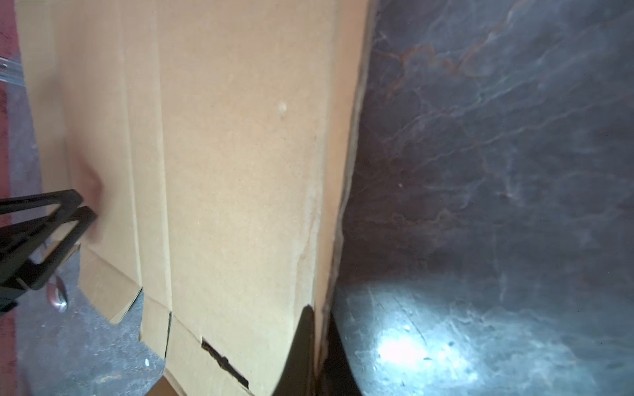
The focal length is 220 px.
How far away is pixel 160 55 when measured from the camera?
0.488 ft

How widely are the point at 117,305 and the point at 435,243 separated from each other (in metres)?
0.33

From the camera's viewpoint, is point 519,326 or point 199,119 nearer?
point 519,326

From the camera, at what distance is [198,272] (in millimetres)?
155

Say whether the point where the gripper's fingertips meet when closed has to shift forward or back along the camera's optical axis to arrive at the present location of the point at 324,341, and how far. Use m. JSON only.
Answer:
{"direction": "back", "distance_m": 0.022}

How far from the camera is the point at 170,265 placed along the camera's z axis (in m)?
0.17

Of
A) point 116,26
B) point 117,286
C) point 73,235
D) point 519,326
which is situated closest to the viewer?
point 519,326

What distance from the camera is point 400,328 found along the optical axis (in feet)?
0.40

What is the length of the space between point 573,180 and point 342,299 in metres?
0.12

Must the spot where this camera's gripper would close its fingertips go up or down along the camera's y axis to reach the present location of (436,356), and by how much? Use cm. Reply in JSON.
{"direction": "down", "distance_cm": 2.8}

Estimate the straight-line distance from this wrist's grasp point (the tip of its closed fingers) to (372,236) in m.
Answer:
0.06

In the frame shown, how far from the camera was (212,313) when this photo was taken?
15.1cm

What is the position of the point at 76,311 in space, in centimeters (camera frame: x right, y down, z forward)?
(-32.9, 15.3, 30.8)

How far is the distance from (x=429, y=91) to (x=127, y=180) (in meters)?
0.24

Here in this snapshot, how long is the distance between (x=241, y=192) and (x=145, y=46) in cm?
12.8

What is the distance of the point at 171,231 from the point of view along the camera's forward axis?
0.550 feet

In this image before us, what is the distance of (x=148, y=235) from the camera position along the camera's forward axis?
0.618ft

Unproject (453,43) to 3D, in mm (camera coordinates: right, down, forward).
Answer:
(71, -71, 112)

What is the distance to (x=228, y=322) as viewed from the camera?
0.473 feet

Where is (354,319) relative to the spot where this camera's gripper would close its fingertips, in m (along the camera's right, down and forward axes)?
(0.024, 0.020, 0.038)

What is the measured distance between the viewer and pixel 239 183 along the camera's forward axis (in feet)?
0.41

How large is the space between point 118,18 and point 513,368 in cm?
31.8

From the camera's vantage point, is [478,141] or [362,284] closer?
[478,141]

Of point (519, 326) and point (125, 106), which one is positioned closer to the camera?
point (519, 326)

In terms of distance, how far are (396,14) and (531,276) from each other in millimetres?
140

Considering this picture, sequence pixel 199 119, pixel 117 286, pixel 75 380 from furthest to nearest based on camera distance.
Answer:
1. pixel 75 380
2. pixel 117 286
3. pixel 199 119

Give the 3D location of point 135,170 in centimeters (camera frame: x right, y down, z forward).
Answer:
(-15.0, -1.9, 18.7)
